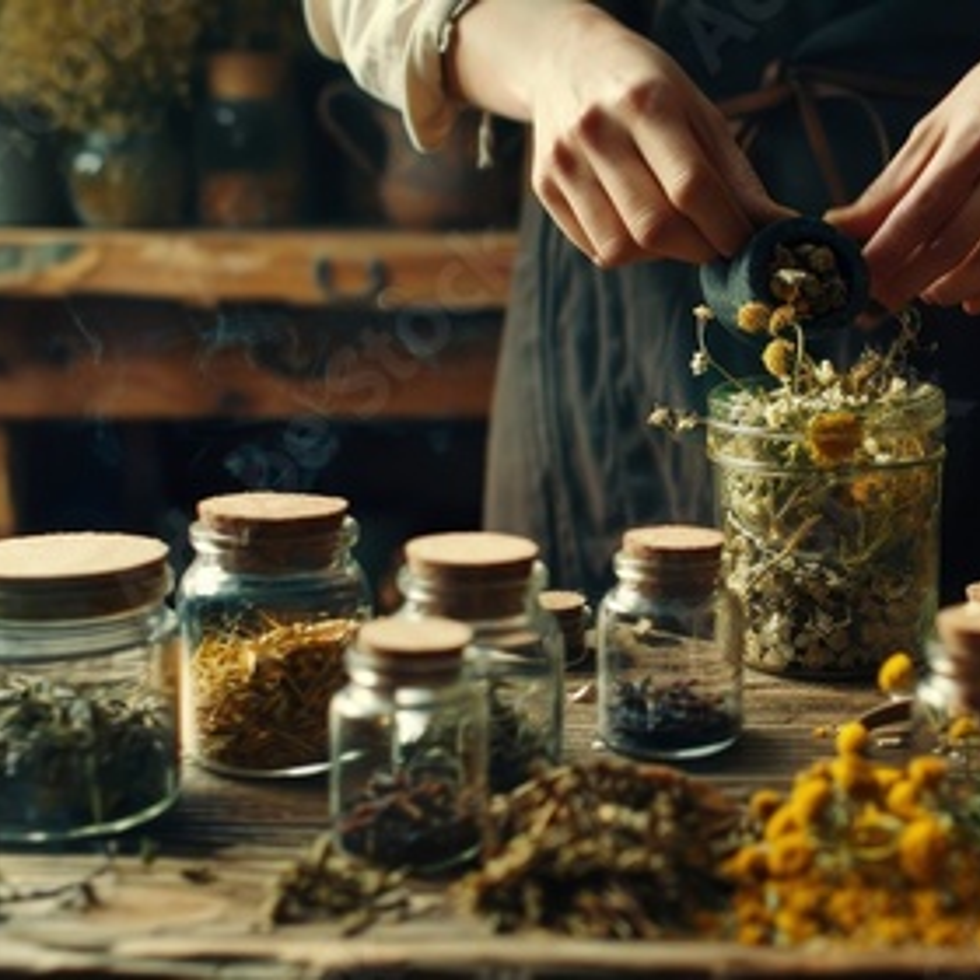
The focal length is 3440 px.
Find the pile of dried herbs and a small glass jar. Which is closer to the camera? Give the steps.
Pile of dried herbs: at (607, 855), depth ~ 122.5 cm
Small glass jar: at (267, 628), depth ~ 139.2 cm
Comparison: 122.5 < 139.2
Closer to the camera: pile of dried herbs
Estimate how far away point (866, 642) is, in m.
1.495
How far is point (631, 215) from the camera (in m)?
1.553
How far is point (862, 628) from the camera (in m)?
1.494
